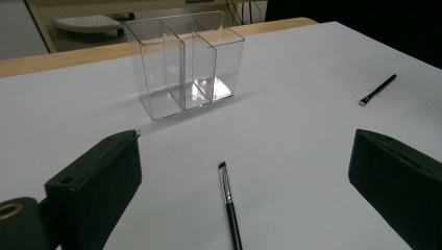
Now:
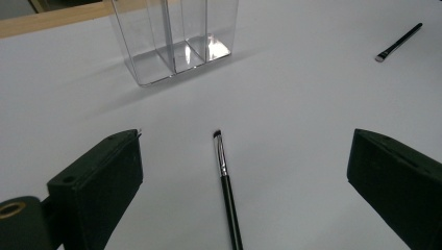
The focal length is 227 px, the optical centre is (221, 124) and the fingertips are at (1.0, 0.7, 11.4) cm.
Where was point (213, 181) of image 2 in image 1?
[218, 208]
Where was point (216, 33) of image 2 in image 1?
[220, 76]
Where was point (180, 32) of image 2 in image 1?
[189, 74]
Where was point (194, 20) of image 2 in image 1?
[203, 64]
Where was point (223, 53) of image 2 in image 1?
[225, 94]
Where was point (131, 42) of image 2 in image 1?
[150, 81]
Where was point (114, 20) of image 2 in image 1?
[137, 60]
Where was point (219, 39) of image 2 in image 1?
[223, 81]
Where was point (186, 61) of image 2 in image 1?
[192, 100]
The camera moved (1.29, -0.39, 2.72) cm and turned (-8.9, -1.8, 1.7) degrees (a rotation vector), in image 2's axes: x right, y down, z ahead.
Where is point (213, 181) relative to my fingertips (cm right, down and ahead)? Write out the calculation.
Match in image 1: (218, 208)
Lens distortion: small
Without the rotation = (218, 208) rotated by (8.9, 1.8, -1.7) degrees = (227, 170)
Shift in x = 227 - 213 = 14 px
Pixels from centre = 227 - 221 = 6 px
Depth = (focal length * move right - pixels from centre * move ahead) / shift = (227 * 1.29 - 6 * 2.72) / 14 = (292.83 - 16.32) / 14 = 276.51 / 14 = 19.8 cm
Right of the camera = (x - centre x) * depth / focal length = (213 - 221) * 19.8 / 227 = -0.7 cm
Down from the camera = (y - centre y) * depth / focal length = (181 - 124) * 19.8 / 227 = 5.0 cm
Offset = (right, down, depth) - fingertips = (-0.7, 5.0, 19.8) - (1.0, 0.7, 11.4) = (-1.7, 4.3, 8.4) cm
Would the fingertips close on that exact spot? no
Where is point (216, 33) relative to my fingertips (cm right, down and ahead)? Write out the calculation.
Match in image 1: (220, 76)
Lens distortion: small, but the shift is too small to rely on once the turn is undone
Depth by eye ~ 25.7 cm
Right of the camera = (x - centre x) * depth / focal length = (216 - 221) * 25.7 / 227 = -0.6 cm
Down from the camera = (y - centre y) * depth / focal length = (33 - 124) * 25.7 / 227 = -10.3 cm
Offset = (right, down, depth) - fingertips = (-0.6, -10.3, 25.7) - (1.0, 0.7, 11.4) = (-1.6, -11.0, 14.3) cm
Would the fingertips close on that exact spot? no
